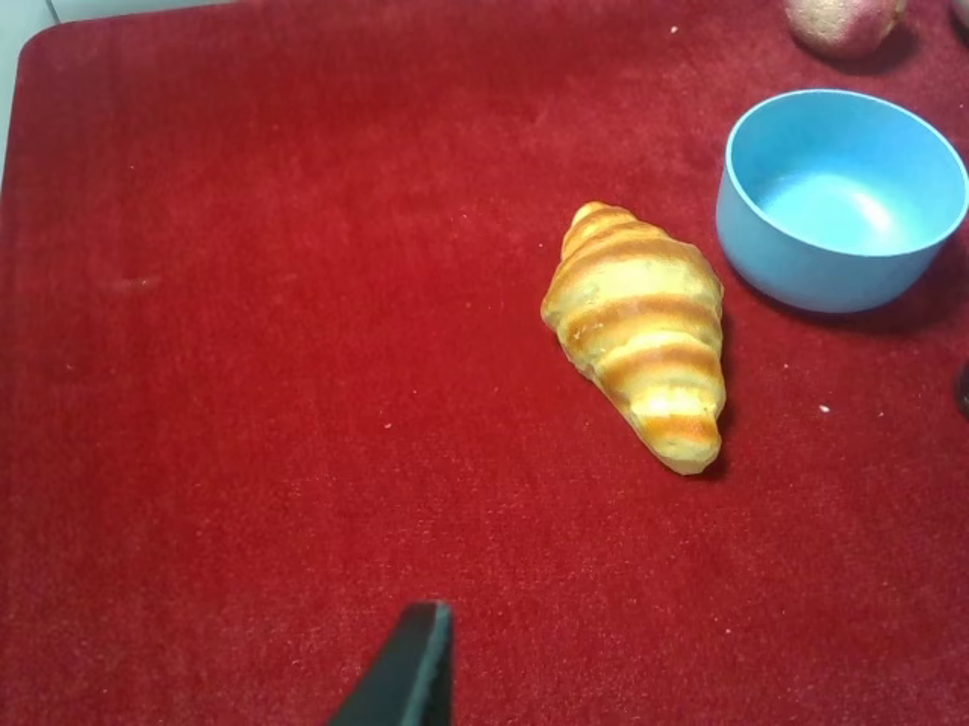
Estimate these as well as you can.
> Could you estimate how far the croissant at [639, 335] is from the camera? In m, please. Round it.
Roughly 0.38 meters.
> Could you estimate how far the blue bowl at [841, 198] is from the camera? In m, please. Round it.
Roughly 0.46 meters.
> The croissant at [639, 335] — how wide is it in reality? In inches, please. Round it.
3 inches
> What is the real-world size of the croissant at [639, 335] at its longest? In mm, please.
Roughly 108 millimeters at its longest.
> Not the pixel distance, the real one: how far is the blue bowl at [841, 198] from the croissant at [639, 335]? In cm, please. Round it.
Around 16 centimeters.
